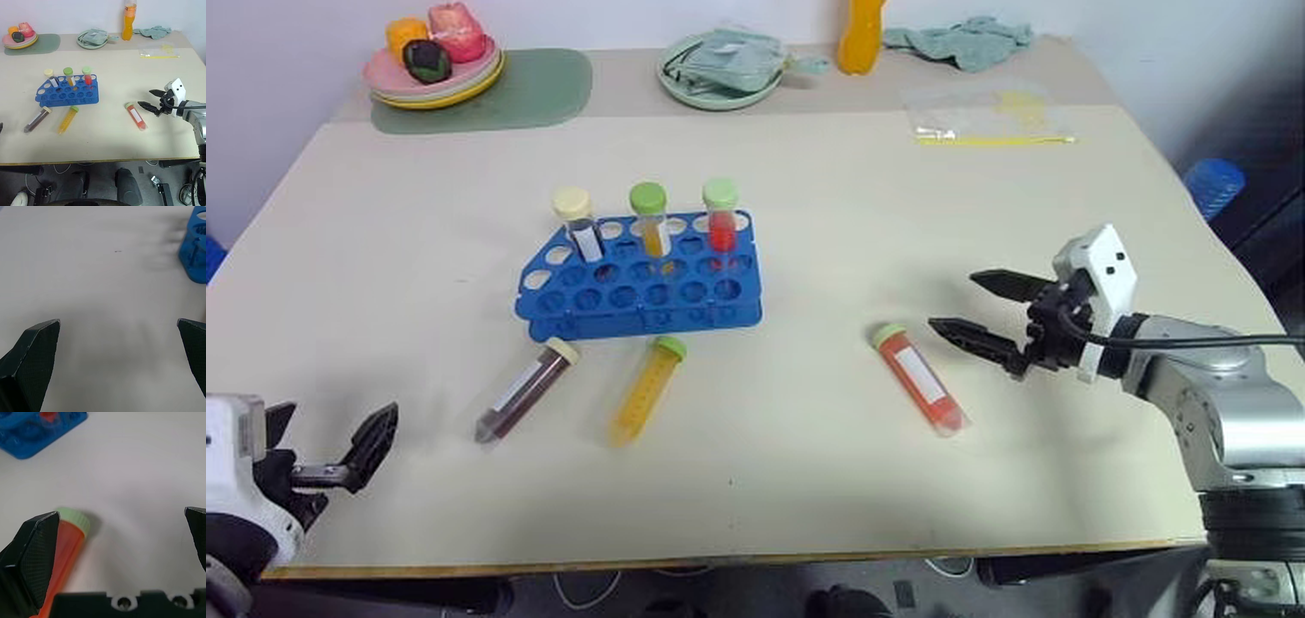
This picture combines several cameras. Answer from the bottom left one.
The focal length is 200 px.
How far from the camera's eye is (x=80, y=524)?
0.163m

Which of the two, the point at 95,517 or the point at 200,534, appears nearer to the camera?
the point at 200,534

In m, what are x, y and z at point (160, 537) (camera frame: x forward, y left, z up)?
(0.155, -0.046, -0.018)

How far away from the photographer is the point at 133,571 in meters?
0.144

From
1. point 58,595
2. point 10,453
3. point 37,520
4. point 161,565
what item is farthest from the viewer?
point 10,453

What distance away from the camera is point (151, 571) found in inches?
5.54

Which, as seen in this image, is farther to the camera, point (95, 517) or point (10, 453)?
point (10, 453)

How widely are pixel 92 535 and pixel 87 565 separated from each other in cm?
2.6

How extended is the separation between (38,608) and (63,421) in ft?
0.840

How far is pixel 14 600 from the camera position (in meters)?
0.063

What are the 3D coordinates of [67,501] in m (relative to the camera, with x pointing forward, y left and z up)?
(0.186, 0.034, 0.013)

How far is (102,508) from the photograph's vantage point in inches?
7.05

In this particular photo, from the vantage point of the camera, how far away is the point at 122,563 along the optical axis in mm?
149

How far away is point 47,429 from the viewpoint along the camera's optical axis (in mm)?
260

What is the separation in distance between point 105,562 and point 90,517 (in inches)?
1.72

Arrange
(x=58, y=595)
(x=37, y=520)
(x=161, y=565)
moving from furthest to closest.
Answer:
(x=161, y=565) → (x=37, y=520) → (x=58, y=595)

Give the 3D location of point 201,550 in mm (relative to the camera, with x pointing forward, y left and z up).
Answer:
(87, -44, -16)

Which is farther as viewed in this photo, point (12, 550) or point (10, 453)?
point (10, 453)

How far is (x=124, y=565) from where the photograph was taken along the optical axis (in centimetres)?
14.8

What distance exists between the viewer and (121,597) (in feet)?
0.173

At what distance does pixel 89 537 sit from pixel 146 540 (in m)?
0.047

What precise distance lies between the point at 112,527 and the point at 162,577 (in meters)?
0.056
